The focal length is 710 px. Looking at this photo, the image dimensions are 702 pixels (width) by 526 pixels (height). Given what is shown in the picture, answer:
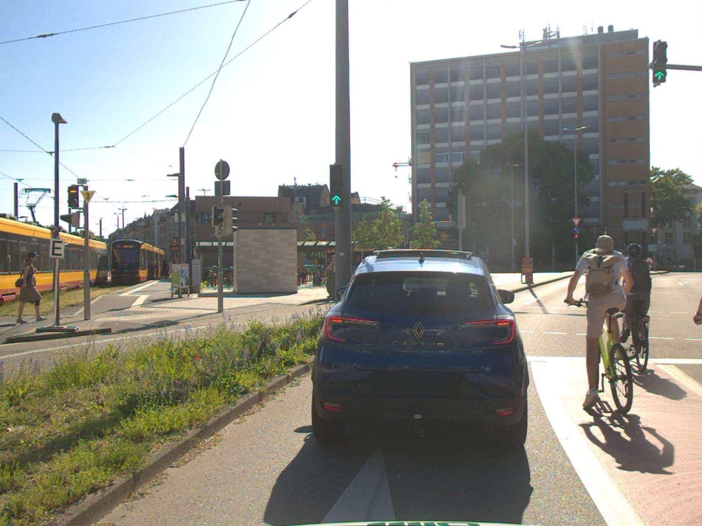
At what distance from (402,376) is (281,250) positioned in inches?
1079

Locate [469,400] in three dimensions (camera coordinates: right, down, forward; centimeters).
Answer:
(87, 96, 517)

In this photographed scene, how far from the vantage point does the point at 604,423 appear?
669 cm

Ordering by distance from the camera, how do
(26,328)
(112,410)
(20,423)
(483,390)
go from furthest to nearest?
(26,328), (112,410), (20,423), (483,390)

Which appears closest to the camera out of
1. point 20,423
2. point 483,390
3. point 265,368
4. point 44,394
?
point 483,390

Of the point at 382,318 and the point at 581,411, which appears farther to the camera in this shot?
the point at 581,411

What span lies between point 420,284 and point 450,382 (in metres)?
0.75

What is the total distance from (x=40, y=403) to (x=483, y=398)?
4.10 meters

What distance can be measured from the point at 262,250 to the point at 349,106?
736 inches

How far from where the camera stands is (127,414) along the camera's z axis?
20.8 feet

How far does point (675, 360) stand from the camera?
35.4 ft

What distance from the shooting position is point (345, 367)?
543cm

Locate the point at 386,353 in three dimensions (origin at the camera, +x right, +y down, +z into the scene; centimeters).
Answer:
(27, 66, 539)

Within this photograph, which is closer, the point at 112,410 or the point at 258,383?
the point at 112,410

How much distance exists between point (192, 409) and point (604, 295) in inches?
168

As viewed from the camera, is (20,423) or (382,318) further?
(20,423)

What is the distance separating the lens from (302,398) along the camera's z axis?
7720mm

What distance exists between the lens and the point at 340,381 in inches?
215

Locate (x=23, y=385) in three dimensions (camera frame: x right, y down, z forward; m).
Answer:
(-3.43, 1.22, 7.63)

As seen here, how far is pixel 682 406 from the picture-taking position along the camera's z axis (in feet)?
24.1

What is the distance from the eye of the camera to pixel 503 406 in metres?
5.24

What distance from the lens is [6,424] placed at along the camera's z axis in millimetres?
5916

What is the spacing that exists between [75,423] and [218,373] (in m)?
2.17
